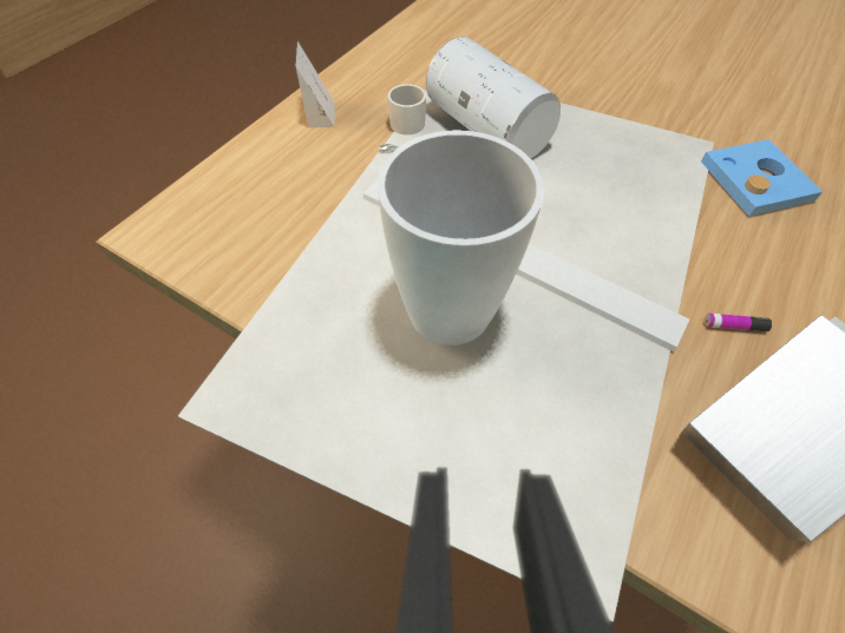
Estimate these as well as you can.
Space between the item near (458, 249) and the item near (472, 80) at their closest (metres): 0.122m
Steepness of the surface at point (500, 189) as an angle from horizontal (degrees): 86°
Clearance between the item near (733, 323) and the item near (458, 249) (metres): 0.156m
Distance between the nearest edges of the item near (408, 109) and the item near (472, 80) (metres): 0.006m
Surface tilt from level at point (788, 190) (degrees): 0°
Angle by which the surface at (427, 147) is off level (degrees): 88°
